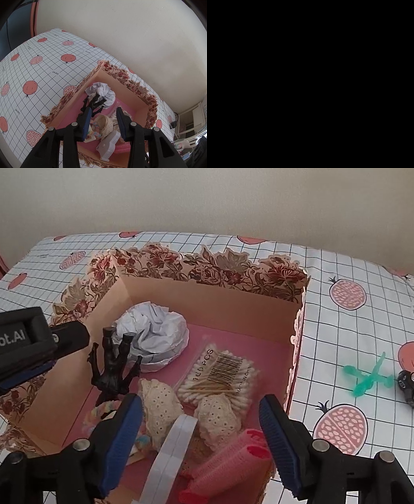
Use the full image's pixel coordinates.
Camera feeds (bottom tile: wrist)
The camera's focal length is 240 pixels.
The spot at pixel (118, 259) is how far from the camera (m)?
0.265
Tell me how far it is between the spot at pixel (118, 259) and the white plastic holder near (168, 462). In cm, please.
22.8
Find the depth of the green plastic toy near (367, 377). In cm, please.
24.0
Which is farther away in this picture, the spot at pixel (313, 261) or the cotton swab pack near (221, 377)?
spot at pixel (313, 261)
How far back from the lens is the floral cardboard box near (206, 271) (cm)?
24.3
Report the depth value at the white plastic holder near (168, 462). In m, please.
0.171
